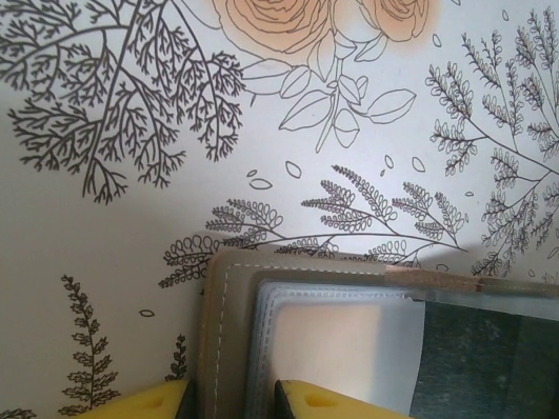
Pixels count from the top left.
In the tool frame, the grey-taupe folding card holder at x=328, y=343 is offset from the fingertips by 2.4 centimeters to the right, 0.5 centimeters up and 1.4 centimeters forward.
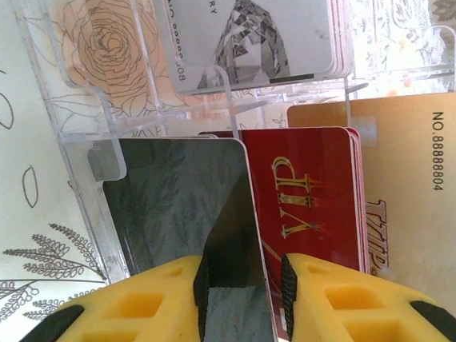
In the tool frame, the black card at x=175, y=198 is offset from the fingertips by 2.1 centimeters to the left, 1.9 centimeters up and 0.9 centimeters forward.
